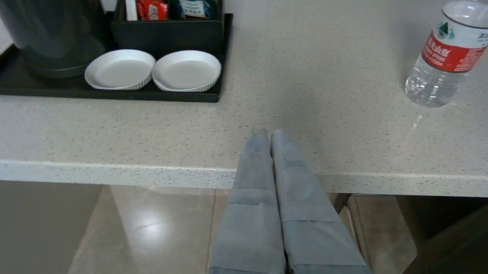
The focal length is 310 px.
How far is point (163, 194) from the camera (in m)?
1.338
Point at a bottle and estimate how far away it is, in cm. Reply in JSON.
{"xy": [481, 1], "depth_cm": 32.2}
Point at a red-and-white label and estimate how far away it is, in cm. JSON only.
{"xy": [458, 41], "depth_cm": 35.0}
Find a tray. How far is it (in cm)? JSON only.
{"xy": [6, 79], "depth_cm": 46.7}
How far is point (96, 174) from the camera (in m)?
0.374
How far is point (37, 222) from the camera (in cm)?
96.3
